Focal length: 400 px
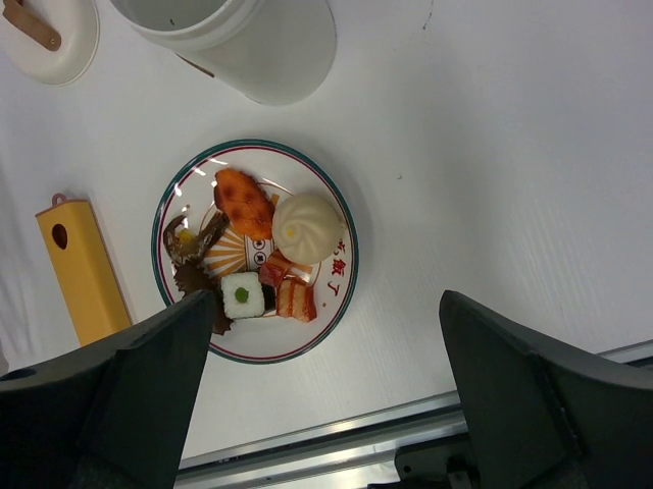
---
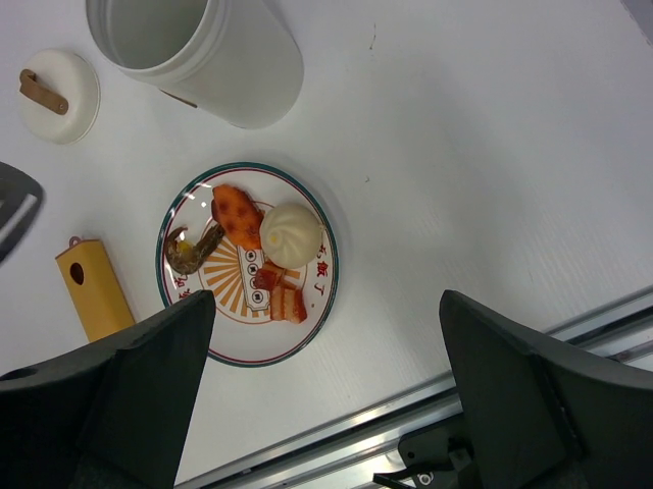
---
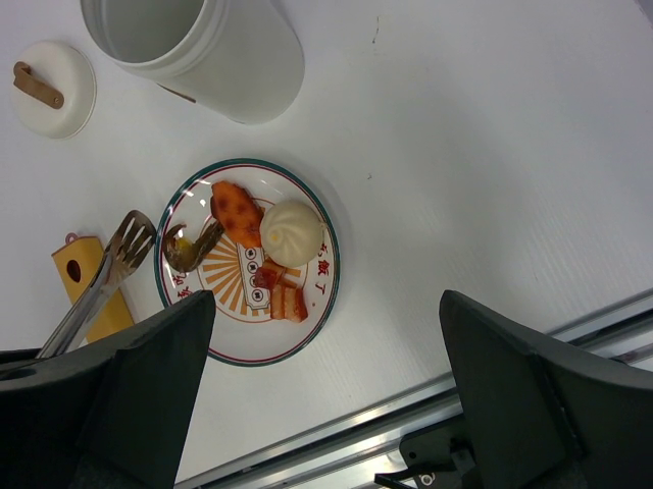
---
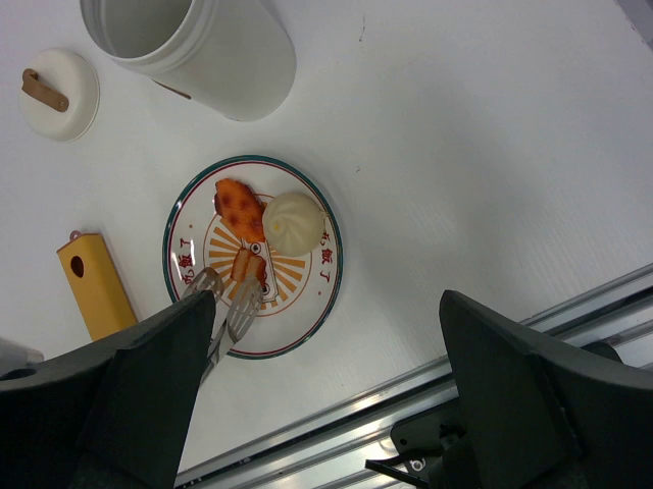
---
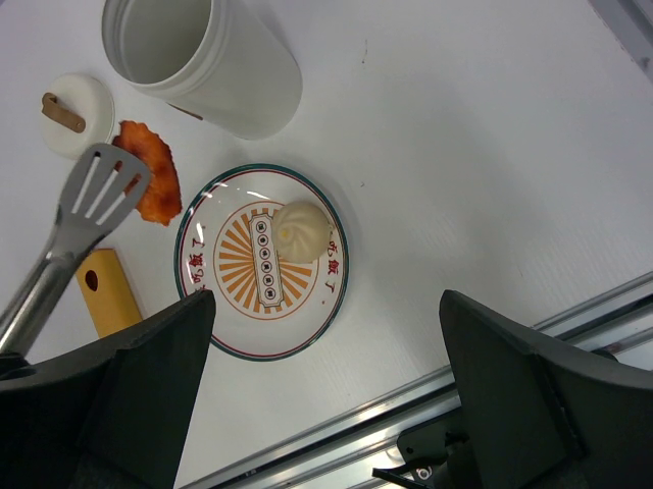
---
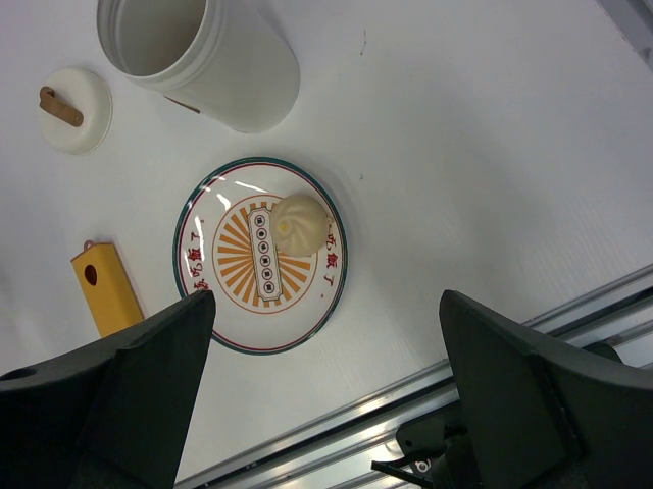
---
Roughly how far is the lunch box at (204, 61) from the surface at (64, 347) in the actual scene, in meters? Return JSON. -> {"value_m": 0.443}
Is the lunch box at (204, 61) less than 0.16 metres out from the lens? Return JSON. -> {"value": false}
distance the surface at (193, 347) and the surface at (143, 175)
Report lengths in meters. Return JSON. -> {"value_m": 0.412}
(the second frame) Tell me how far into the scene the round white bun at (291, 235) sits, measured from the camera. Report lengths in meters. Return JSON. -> {"value_m": 0.347}
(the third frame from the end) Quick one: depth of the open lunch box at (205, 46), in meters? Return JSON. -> {"value_m": 0.276}
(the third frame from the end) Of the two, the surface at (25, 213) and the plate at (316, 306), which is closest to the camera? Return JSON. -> {"value": "plate at (316, 306)"}
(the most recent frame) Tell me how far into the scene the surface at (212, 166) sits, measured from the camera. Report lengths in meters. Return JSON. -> {"value_m": 0.446}
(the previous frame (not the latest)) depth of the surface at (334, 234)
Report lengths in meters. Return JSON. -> {"value_m": 0.381}
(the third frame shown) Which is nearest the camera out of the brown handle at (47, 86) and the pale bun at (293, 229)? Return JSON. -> {"value": "pale bun"}
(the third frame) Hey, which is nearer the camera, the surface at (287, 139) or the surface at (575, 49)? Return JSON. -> {"value": "surface at (575, 49)"}
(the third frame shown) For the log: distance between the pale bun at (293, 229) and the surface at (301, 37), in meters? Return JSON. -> {"value_m": 0.190}
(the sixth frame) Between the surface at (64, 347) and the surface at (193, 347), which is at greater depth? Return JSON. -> {"value": "surface at (64, 347)"}
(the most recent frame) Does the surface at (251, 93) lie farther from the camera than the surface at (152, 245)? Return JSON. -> {"value": false}
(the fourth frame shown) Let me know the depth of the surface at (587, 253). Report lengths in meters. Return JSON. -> {"value_m": 0.318}
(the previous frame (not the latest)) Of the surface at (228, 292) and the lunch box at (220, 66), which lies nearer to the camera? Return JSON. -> {"value": "lunch box at (220, 66)"}
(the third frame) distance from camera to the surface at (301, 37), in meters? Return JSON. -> {"value_m": 0.378}
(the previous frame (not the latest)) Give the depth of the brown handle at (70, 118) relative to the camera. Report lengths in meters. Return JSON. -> {"value_m": 0.479}
